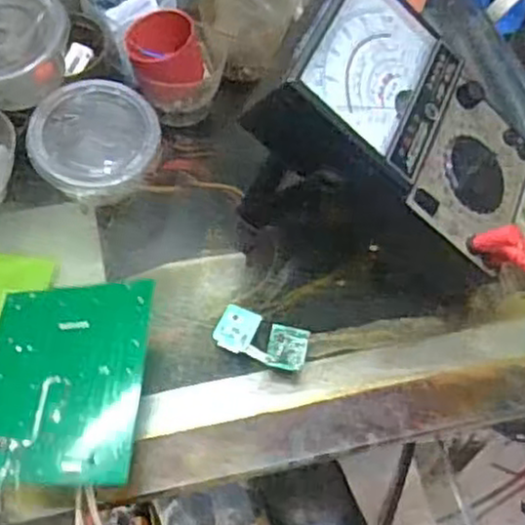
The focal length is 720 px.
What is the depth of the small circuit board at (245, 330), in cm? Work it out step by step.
Endpoints: (216, 324), (306, 357)
Physical span ≈ 5.3 cm
Span in pixels = √((306 − 216)² + (357 − 324)²) = 96 px
Distance = focal length × physical span ÷ span in pixels = 720 × 5.3 ÷ 96 = 39.8 cm
